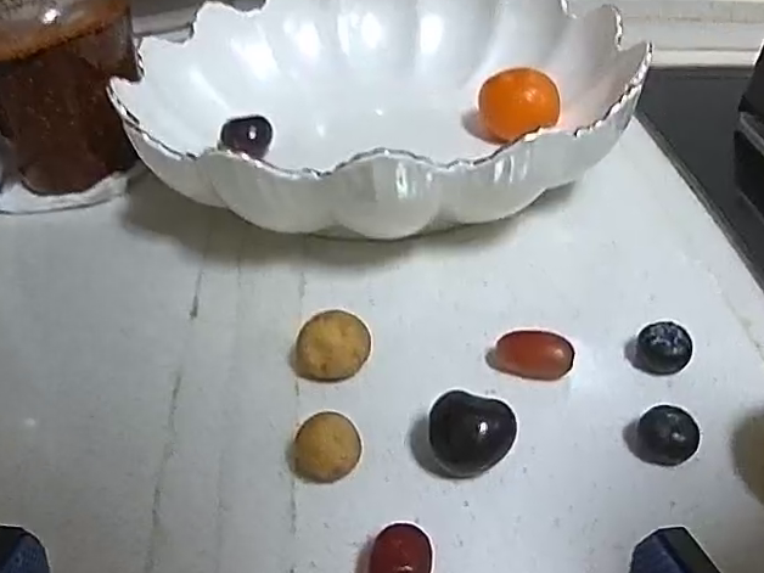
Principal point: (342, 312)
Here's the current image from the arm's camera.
Question: How is the sauce jar positioned relative to the camera? Give its x, y, z in m, where the axes are x right, y down, z forward.
Answer: (-0.155, -0.142, 0.368)

Question: Relative to the camera, where is the red jujube? Axes are x right, y down, z forward; units are m.
Answer: (0.017, 0.071, 0.205)

Question: Suppose the camera sits at the origin with axes x right, y down, z forward. Where, in m, is the dark cherry?
Answer: (0.042, 0.035, 0.234)

